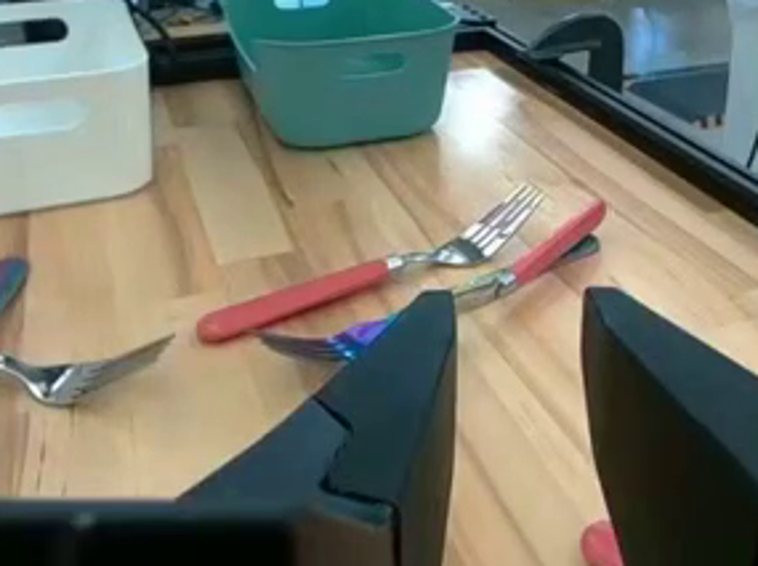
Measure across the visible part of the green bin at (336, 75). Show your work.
True size ≈ 14.2 cm
Edge pixels: (241, 68), (450, 49)
Size in pixels = √((450 - 241)² + (68 - 49)²) = 210 px
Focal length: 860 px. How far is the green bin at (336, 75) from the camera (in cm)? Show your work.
Depth = focal length · true size / size in pixels = 860 · 14.2 / 210 = 58.2 cm
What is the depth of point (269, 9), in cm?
72.0
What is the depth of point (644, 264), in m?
0.46
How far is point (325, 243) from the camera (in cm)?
47.5
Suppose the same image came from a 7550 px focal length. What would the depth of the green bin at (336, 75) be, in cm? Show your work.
Depth = focal length · true size / size in pixels = 7550 · 14.2 / 210 = 510.5 cm
